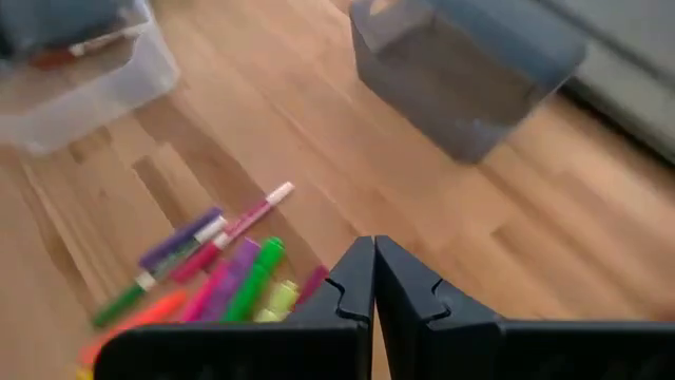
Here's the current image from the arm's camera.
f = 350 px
find the forward offset of the pink marker located at (200, 260) from the fingertips along the gripper's pointing direction
(Unit: millimetres)
Answer: 172 mm.
How far are the tips of the gripper jaws from the green marker located at (245, 299), in millimetres?
Answer: 213 mm.
How far is the purple marker located at (155, 254) beyond where the jaws currently end, along the gripper axis, in millimetres?
Answer: 177 mm.
